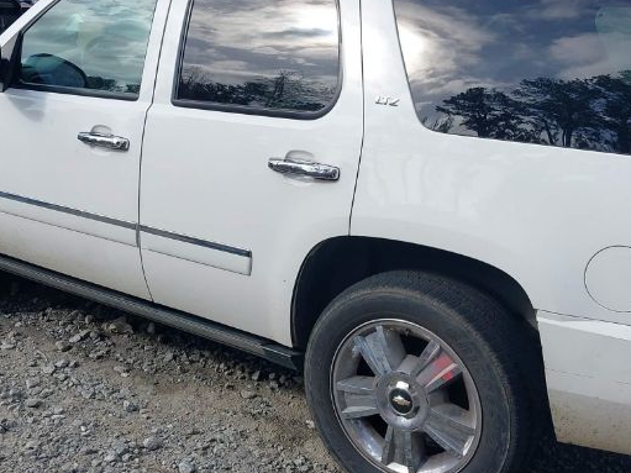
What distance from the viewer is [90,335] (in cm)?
424

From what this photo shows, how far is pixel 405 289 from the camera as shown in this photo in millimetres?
2836

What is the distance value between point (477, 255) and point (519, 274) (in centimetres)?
14

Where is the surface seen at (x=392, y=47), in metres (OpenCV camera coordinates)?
(0.27, -0.66, 2.89)

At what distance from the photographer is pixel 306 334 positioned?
325 cm

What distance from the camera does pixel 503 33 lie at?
2719mm

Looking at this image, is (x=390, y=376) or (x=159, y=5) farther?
(x=159, y=5)

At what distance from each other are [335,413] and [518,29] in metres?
1.48

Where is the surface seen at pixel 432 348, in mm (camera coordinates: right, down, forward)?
(392, 376, 2839)

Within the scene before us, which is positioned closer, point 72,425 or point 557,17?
point 557,17

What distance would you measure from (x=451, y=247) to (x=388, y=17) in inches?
33.4

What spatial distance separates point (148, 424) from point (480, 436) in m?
1.41

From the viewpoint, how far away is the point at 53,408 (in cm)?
353

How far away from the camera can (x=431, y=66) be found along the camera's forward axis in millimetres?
2820

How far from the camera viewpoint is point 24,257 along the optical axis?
405 cm

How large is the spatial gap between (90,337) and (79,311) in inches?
14.1

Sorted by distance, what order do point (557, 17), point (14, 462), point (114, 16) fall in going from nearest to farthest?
point (557, 17) → point (14, 462) → point (114, 16)

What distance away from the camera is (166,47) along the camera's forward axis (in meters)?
3.43

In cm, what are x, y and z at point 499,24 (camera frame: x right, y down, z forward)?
(60, -69, 273)

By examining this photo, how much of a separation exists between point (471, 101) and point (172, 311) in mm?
1609

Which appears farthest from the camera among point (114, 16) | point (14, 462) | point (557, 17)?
point (114, 16)

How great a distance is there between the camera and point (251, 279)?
10.5 ft

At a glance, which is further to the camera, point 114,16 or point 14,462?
point 114,16
